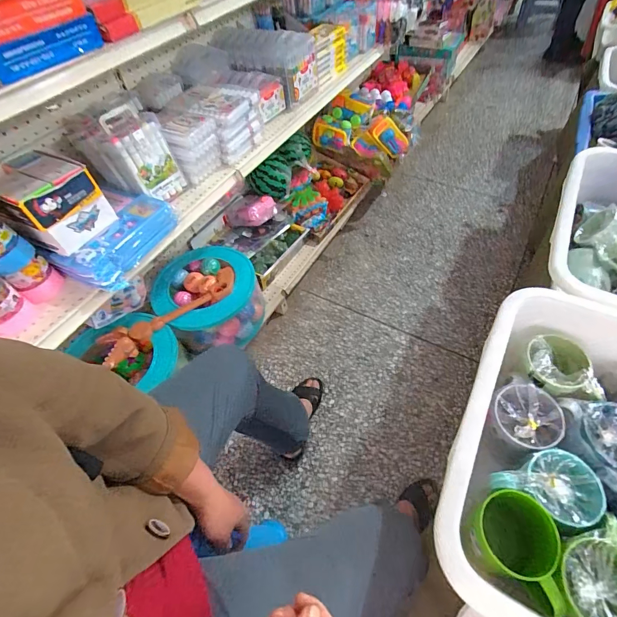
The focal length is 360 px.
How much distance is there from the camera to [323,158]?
1495mm

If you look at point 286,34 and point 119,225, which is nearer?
point 119,225

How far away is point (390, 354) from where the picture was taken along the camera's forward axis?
3.910 feet

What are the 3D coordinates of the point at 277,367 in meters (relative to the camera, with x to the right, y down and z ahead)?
(-0.100, 0.191, 1.217)

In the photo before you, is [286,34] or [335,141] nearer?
[286,34]

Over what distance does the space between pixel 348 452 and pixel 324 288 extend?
595 mm

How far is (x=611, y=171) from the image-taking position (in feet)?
2.370

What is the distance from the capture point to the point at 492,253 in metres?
1.394

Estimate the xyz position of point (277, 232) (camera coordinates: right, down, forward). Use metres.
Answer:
(-0.108, -0.274, 1.272)

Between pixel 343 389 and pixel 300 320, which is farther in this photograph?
pixel 300 320

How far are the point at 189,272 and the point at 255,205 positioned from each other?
33.9 centimetres

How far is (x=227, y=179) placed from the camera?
0.868 meters

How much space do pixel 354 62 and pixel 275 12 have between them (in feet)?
1.033

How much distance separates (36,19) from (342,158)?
1.159 meters

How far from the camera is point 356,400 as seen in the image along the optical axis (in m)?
1.123

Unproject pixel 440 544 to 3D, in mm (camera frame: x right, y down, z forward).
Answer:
(138, 243, 385)

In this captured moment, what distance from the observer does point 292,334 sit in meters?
1.283

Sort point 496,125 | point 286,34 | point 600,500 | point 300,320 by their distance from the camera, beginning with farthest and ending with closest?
point 496,125
point 300,320
point 286,34
point 600,500

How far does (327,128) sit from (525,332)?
4.140ft

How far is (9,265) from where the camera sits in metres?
0.625

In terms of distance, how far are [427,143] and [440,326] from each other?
1.387 metres

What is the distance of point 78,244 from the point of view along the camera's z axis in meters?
0.673

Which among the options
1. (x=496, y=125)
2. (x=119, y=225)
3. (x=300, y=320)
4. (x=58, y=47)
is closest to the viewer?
(x=58, y=47)
